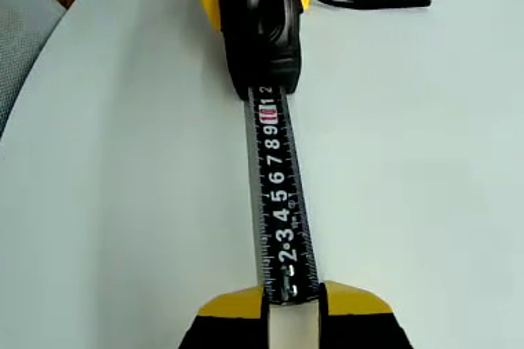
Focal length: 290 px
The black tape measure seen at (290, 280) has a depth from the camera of 11.7cm.
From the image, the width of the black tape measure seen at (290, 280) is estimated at 2.1cm.
